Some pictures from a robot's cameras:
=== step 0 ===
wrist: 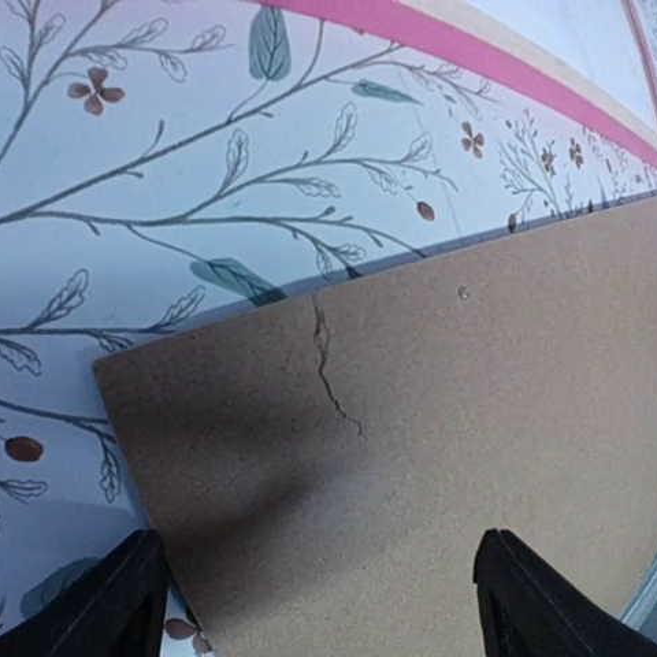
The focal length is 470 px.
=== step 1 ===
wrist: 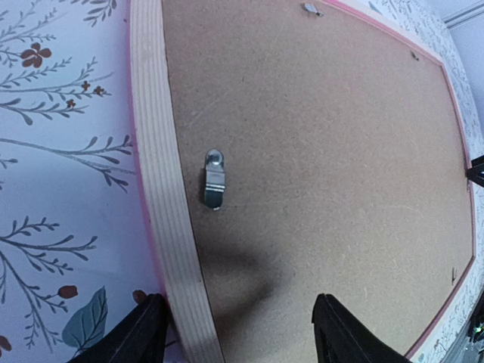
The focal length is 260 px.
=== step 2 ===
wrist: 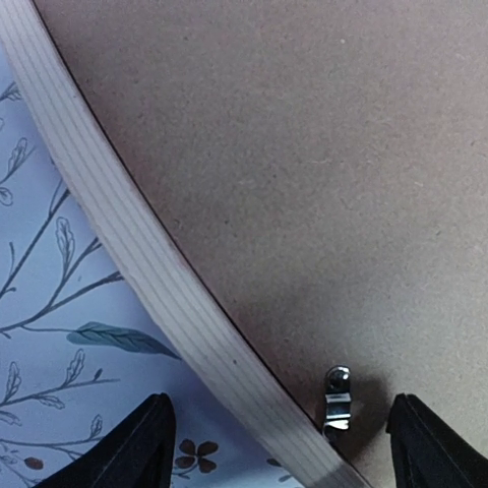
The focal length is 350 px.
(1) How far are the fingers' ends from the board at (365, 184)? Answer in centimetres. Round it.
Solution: 7
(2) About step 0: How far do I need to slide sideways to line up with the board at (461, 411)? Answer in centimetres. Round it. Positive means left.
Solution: -5
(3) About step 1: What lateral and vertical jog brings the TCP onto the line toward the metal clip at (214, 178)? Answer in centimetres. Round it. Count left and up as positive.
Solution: 1, 4
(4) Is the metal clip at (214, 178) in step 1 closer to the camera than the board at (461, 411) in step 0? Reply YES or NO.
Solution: YES
